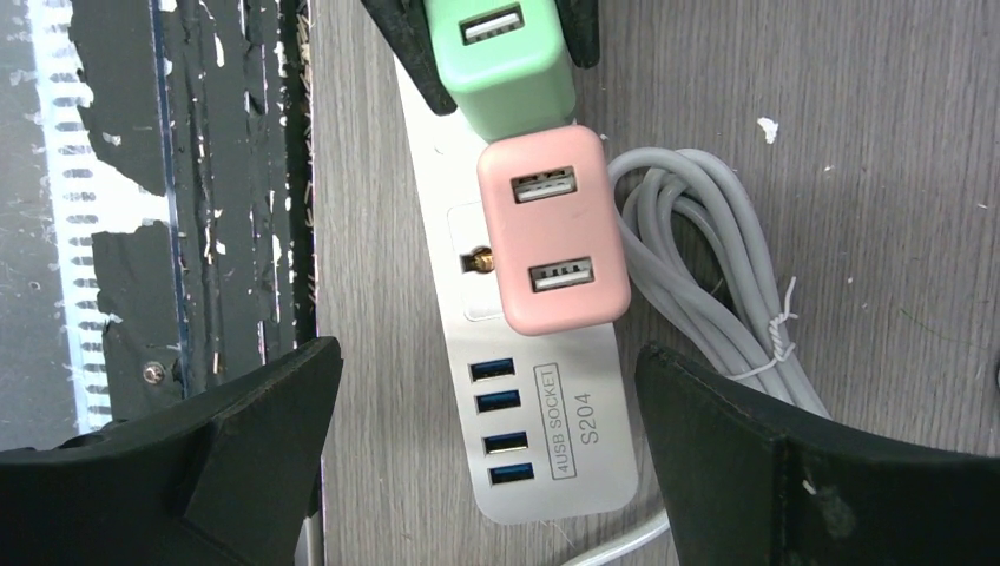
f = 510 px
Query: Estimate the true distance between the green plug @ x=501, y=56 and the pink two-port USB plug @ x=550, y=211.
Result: 3.1 cm
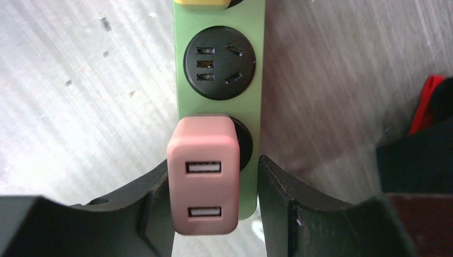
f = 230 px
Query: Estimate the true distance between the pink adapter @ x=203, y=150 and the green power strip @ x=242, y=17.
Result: 7.0 cm
